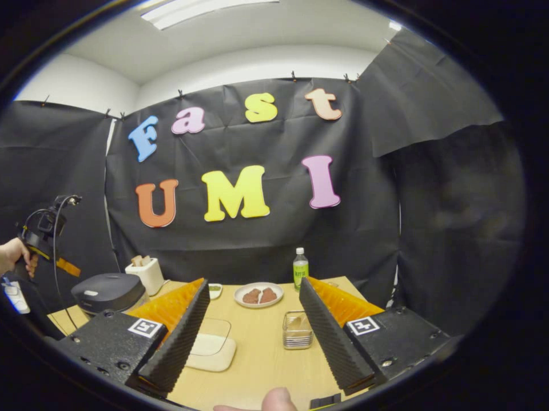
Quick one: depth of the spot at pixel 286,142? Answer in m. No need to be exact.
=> Maybe 0.96 metres.
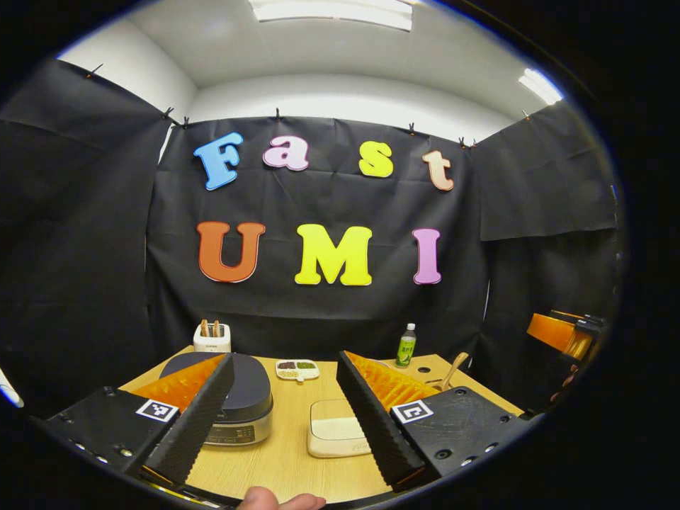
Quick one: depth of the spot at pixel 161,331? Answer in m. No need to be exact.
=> Maybe 0.77 metres.
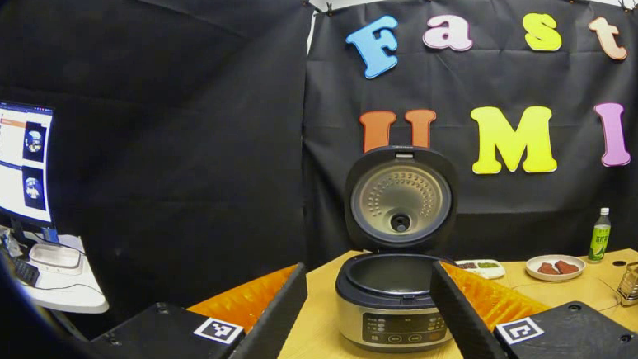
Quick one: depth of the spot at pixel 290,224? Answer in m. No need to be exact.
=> Maybe 1.10 metres.
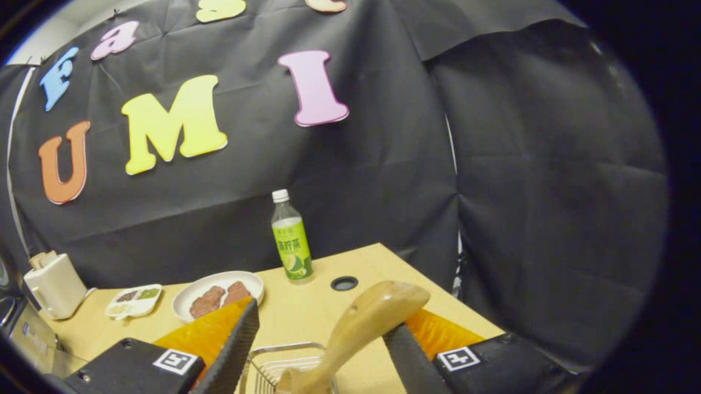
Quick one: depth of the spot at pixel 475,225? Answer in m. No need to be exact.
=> Maybe 0.80 metres.
